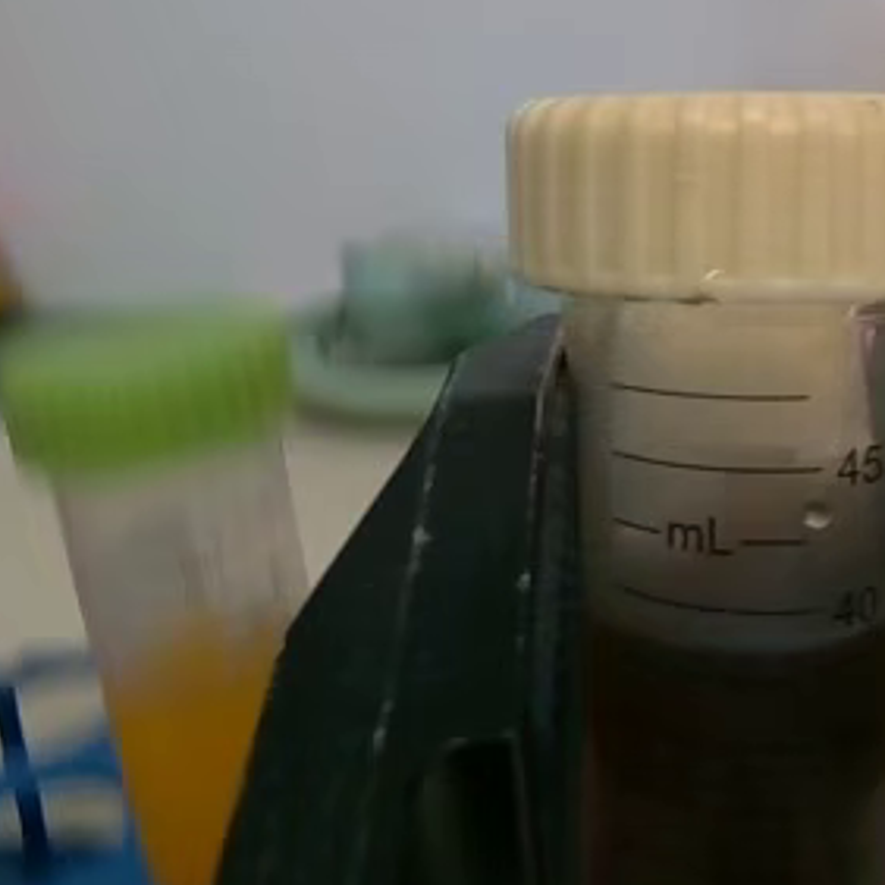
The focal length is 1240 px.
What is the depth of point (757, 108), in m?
0.077
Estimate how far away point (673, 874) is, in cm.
8.7
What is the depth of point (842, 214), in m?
0.076
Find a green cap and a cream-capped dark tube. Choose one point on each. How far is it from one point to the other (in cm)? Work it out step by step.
Green cap: at (117, 393), depth ≈ 14.1 cm
Cream-capped dark tube: at (761, 252), depth ≈ 7.7 cm
Gap across the image ≈ 6.7 cm
Depth gap = 14.1 − 7.7 = 6.4 cm
Total distance = √(gap across the image² + depth gap²) = √(6.7² + 6.4²) = 9.3 cm
